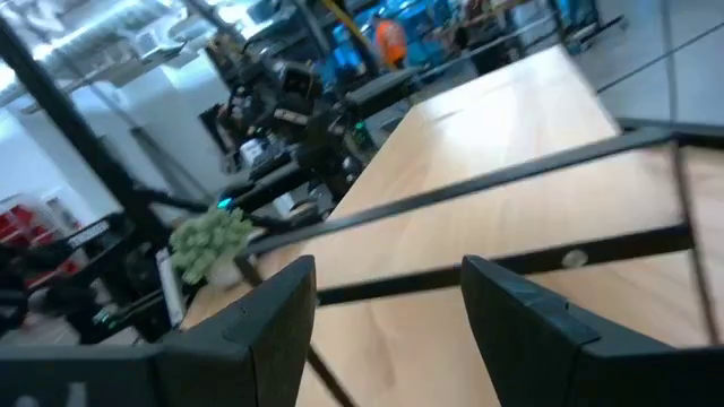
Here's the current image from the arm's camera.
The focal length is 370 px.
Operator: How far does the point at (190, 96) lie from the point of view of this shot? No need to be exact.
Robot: Roughly 440cm from the viewpoint.
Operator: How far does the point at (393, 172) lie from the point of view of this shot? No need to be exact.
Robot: Roughly 32cm from the viewpoint.
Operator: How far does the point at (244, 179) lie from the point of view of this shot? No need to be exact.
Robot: Roughly 117cm from the viewpoint.
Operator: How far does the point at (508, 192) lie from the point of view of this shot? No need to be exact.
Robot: Roughly 19cm from the viewpoint.
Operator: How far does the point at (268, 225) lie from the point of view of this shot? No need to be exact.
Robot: Roughly 74cm from the viewpoint.
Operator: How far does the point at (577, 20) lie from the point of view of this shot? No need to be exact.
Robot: Roughly 330cm from the viewpoint.
